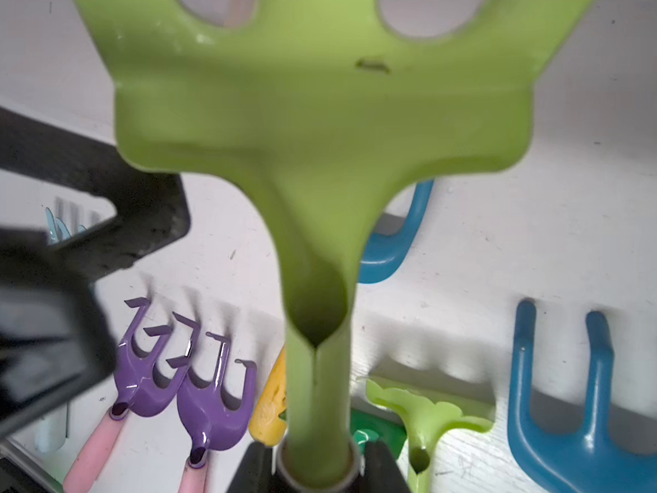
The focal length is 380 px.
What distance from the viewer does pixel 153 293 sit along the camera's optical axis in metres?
0.305

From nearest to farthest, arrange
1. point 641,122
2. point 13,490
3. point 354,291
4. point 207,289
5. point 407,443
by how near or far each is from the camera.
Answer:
point 354,291 < point 641,122 < point 407,443 < point 207,289 < point 13,490

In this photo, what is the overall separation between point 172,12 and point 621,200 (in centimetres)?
21.0

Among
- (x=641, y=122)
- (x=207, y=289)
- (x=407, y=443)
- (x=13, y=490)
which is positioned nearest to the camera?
(x=641, y=122)

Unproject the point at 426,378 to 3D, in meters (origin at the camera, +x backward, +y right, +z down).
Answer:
(-0.230, 0.058, 0.074)

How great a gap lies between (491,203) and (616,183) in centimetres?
5.5

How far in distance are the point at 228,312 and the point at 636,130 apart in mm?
257

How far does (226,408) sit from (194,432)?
1.45 inches

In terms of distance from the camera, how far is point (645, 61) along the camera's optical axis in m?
0.180

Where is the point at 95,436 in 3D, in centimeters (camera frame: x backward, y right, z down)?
(-32.4, -20.8, 15.7)

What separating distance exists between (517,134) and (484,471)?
21.6 cm

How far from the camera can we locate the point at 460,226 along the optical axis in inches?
8.47

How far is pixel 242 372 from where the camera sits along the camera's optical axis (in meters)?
0.279

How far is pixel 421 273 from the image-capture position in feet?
0.739

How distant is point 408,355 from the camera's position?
0.233m

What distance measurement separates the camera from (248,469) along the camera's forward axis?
0.082 meters

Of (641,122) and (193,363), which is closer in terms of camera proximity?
(641,122)

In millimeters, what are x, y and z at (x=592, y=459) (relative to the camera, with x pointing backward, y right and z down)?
(-185, 124, 94)

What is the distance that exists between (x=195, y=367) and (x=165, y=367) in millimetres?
33

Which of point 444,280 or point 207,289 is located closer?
point 444,280

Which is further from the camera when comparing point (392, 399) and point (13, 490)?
point (13, 490)

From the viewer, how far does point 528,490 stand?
21.6cm

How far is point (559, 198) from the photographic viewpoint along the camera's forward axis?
19.7 centimetres
